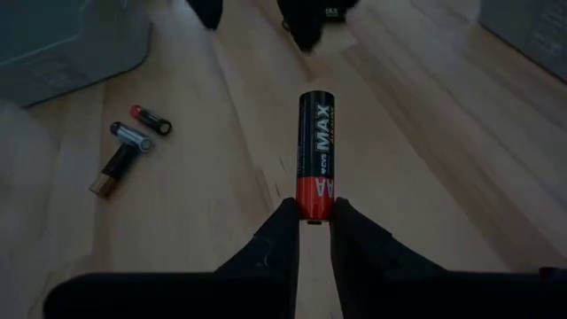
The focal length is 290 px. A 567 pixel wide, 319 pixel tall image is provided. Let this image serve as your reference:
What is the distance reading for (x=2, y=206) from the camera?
10.44 inches

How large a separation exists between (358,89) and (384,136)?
0.06m

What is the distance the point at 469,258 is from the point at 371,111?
12.2cm

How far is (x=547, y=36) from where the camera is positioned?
0.658 feet

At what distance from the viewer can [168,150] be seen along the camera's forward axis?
0.26m

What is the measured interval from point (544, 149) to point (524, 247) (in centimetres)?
7.0

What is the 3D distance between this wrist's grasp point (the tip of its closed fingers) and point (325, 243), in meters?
0.08

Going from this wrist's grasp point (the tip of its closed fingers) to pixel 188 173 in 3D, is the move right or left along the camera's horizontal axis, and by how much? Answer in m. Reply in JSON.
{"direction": "left", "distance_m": 0.090}

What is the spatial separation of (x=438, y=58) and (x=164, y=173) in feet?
0.83

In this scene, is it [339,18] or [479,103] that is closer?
[479,103]

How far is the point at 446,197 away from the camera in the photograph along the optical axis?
0.589 feet

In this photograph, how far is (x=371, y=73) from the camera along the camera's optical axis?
25.2cm

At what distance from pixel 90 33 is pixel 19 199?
0.585 feet

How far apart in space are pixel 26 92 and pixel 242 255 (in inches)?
16.12

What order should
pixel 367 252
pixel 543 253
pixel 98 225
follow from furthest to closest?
pixel 98 225 → pixel 543 253 → pixel 367 252

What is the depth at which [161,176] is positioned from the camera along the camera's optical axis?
9.52 inches

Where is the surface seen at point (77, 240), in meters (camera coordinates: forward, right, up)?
(0.225, -0.164, -0.062)

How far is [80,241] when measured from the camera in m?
0.22

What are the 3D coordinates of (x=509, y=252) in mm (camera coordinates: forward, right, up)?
(156, 123, -50)

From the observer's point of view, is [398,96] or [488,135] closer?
[488,135]

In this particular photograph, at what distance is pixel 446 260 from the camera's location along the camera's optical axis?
160 mm

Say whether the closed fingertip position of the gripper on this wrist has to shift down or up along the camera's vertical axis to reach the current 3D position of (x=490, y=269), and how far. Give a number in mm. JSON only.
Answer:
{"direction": "down", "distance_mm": 39}

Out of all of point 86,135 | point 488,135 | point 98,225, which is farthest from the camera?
point 86,135

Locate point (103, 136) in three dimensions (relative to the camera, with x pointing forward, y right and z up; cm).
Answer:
(28.8, -18.3, 2.5)

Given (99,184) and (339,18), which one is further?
(339,18)

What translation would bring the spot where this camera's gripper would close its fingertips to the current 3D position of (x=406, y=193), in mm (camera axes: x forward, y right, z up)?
(78, 68, -2)

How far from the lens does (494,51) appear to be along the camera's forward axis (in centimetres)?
23.3
